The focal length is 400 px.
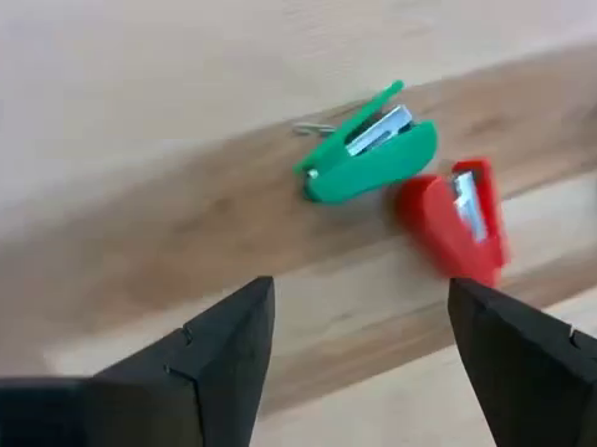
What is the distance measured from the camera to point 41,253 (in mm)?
116

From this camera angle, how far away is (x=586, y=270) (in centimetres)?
14.4

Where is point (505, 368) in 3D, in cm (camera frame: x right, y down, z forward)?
(4.0, 2.8, 7.4)

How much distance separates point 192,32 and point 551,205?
131 millimetres

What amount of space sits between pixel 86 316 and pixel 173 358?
0.233 feet

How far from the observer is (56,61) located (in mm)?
109

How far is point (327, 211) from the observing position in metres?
0.126

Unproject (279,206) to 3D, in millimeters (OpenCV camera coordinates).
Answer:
(-6, -5, 124)

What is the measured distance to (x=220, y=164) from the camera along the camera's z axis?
0.391 ft

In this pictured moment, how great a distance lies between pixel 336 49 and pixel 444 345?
0.106 m

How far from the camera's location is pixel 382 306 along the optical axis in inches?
5.25

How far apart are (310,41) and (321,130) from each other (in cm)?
2.6

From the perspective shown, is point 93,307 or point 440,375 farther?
point 440,375

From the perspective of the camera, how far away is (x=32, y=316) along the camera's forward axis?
0.385 ft

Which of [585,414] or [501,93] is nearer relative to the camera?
[585,414]

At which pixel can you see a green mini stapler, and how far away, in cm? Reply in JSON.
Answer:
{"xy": [366, 148], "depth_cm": 11.0}

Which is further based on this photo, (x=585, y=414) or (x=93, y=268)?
(x=93, y=268)

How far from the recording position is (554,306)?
0.473 ft
